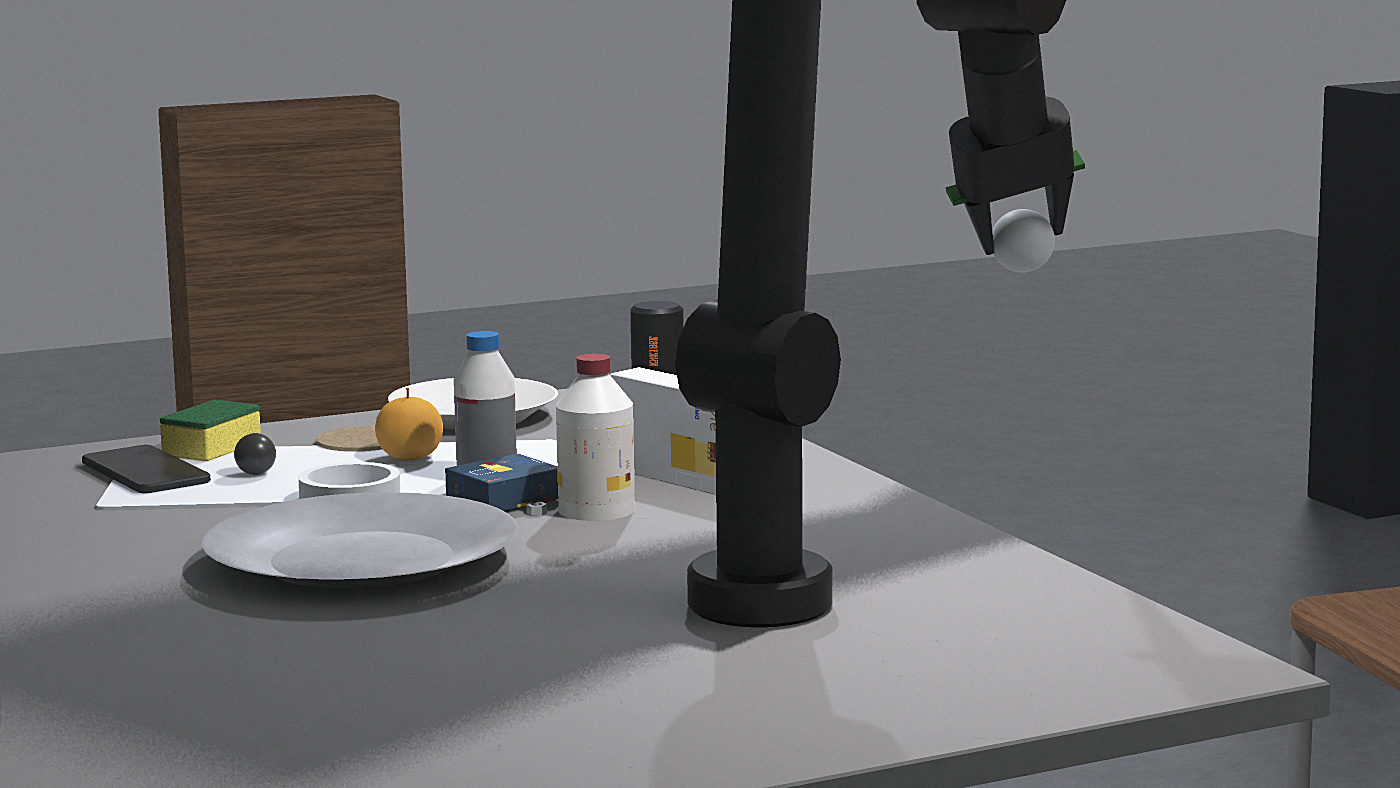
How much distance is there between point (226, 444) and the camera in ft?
8.210

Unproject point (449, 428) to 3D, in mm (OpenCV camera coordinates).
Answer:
(-256, 35, 2604)

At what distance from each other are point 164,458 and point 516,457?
14.22 inches

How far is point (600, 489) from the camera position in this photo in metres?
2.260

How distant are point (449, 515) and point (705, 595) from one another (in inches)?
13.58

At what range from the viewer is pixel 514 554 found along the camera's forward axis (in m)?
2.166

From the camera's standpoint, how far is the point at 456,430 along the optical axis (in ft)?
7.815

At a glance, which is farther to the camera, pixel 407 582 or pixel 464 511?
pixel 464 511

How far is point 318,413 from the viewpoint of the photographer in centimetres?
529.5

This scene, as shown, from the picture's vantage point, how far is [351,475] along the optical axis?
2368 mm

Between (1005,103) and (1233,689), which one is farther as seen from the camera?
(1005,103)

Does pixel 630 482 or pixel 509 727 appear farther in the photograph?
pixel 630 482

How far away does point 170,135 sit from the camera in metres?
5.111

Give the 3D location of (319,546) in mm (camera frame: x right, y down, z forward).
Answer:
(-327, 131, 2183)

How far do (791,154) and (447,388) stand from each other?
2.892ft

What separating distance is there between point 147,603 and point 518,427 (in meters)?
0.639

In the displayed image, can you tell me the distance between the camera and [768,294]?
1.932m
